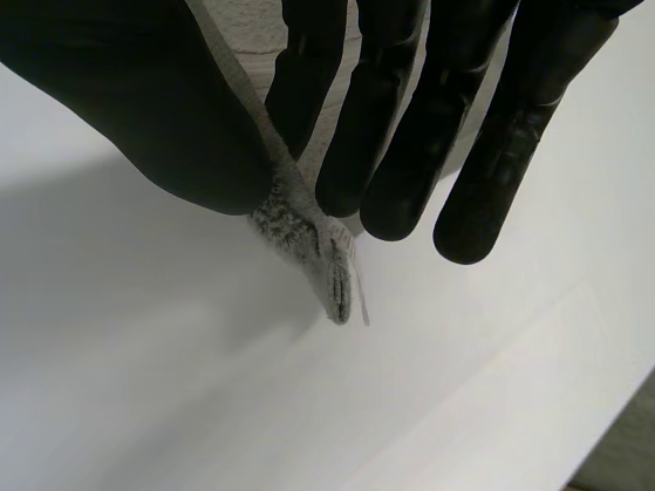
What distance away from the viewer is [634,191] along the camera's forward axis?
49.8 centimetres

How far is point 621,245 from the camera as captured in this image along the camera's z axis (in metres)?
0.475

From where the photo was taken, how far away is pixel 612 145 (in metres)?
0.486

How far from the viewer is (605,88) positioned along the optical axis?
491mm

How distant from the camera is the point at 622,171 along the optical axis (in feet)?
1.608

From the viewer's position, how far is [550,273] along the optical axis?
1.357ft

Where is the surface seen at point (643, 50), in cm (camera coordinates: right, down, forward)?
(36.9, -22.7, 53.9)

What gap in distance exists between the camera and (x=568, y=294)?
42.5 centimetres

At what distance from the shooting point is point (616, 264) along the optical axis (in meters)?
0.468

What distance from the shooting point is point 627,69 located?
0.517 meters

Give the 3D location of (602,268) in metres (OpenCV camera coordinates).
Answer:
(0.271, 0.023, 0.454)

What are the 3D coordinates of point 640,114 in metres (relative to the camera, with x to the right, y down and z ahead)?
(0.352, -0.148, 0.520)
